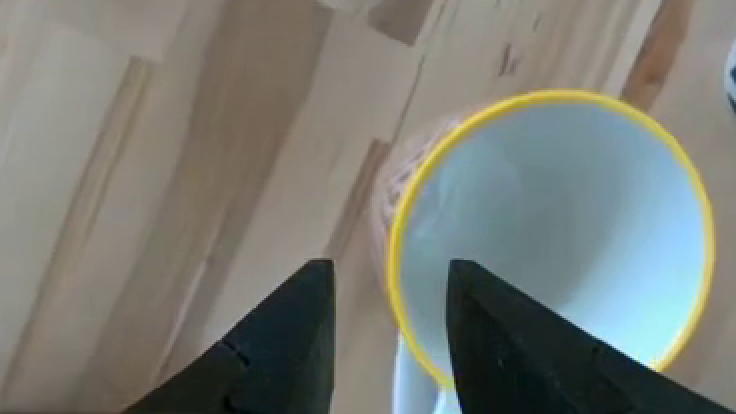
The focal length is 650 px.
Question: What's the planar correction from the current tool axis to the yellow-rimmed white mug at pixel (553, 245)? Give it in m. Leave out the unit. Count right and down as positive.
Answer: (0.079, 0.064)

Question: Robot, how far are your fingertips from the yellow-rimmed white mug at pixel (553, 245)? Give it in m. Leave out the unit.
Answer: 0.181

